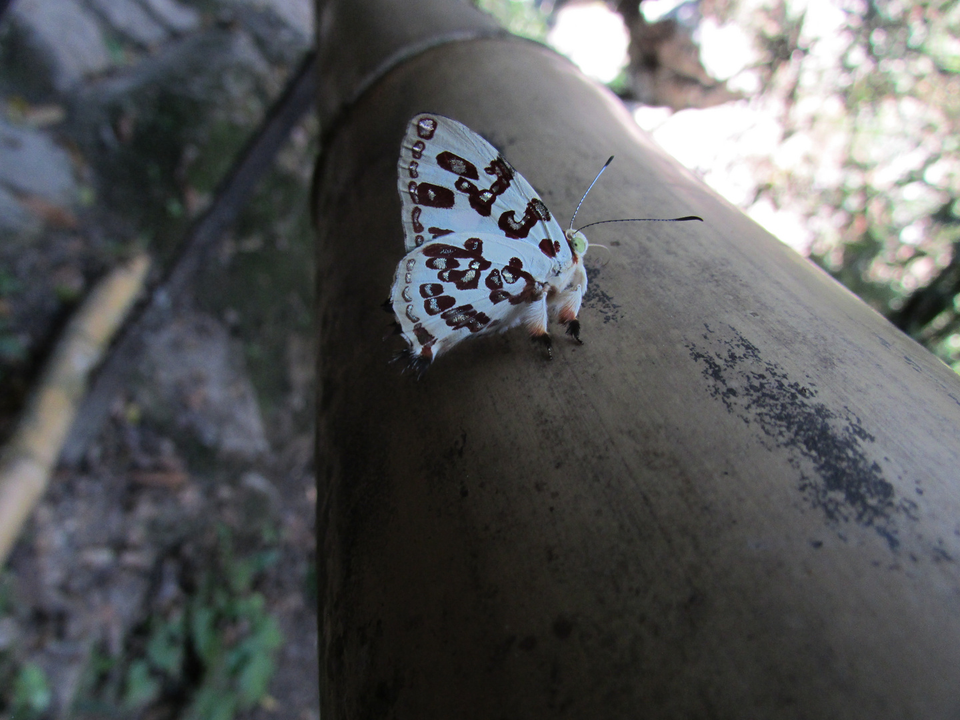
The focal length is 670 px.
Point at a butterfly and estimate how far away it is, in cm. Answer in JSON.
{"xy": [476, 246], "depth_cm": 6.2}
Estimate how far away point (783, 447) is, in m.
0.042
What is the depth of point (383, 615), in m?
0.045
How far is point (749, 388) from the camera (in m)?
0.046
